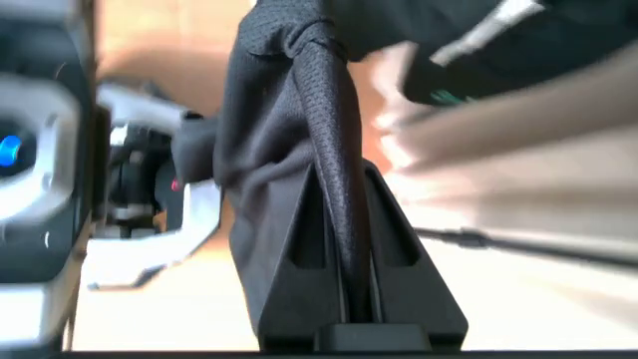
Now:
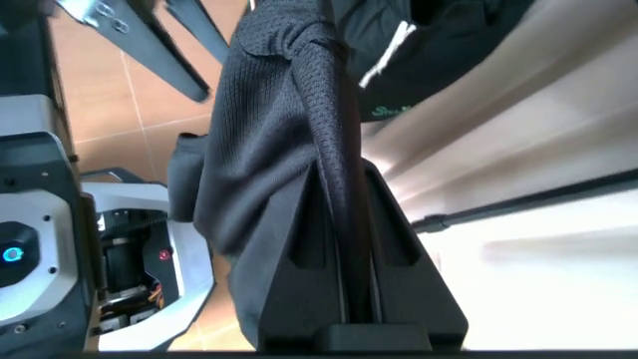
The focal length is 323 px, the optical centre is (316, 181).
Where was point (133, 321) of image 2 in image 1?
[133, 235]
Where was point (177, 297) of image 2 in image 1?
[180, 227]
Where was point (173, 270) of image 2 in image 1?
[182, 201]
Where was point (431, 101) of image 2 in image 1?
[501, 98]
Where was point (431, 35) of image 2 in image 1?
[546, 21]
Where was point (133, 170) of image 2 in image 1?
[168, 84]
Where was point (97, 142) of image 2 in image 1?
[136, 47]
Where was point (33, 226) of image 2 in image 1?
[33, 127]
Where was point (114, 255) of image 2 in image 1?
[128, 170]
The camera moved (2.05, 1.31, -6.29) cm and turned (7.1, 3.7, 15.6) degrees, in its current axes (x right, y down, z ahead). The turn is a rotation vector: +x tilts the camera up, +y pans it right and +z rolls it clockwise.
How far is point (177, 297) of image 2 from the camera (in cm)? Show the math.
Match in image 1: (180, 227)
Lens distortion: small
Without the rotation = (180, 227) rotated by (-7.1, -3.7, -15.6) degrees = (174, 311)
Disparity in y = 311 - 297 = 14 px
Pixels from centre = 311 - 181 = 130 px
Depth = (focal length * move down - pixels from centre * move ahead) / disparity = (323 * 1.31 - 130 * (-6.29)) / 14 = (423.13 - (-817.7)) / 14 = 1240.83 / 14 = 88.6 cm
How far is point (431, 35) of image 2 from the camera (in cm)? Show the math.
Match in image 1: (546, 21)
Lens distortion: small
Without the rotation = (546, 21) rotated by (-7.1, -3.7, -15.6) degrees = (463, 26)
Disparity in x = 463 - 431 = 32 px
Pixels from centre = 463 - 316 = 147 px
Depth = (focal length * move right - pixels from centre * move ahead) / disparity = (323 * 2.05 - 147 * (-6.29)) / 32 = (662.15 - (-924.63)) / 32 = 1586.78 / 32 = 49.6 cm
